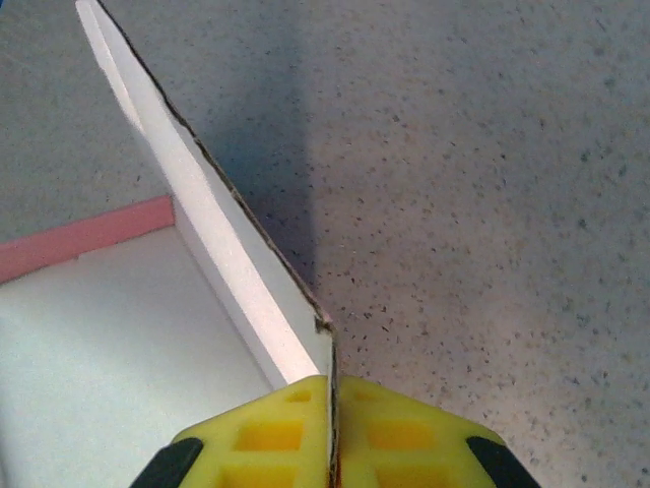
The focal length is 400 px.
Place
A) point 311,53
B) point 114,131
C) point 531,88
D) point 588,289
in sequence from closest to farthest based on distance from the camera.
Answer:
point 588,289 → point 531,88 → point 311,53 → point 114,131

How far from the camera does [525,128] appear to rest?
196mm

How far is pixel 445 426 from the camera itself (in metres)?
0.066

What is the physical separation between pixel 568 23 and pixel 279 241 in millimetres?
192

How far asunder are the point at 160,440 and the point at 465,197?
20.4 cm

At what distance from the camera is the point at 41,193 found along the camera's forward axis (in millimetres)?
401

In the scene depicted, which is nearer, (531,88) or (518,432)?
(518,432)

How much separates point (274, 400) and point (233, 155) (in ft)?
0.777

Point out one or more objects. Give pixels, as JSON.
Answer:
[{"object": "box", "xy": [102, 345]}]

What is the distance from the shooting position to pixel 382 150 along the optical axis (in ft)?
0.756

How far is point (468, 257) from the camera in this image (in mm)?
197

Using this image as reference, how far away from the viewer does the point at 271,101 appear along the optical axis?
0.278 m

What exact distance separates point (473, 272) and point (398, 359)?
0.189 ft

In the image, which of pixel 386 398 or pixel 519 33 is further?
pixel 519 33

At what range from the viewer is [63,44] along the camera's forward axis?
1.447 feet

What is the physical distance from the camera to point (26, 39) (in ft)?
1.602

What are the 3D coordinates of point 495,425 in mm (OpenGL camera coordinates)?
(76, -80, -177)

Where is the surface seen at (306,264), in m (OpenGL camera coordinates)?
(-0.012, -0.010, -0.239)
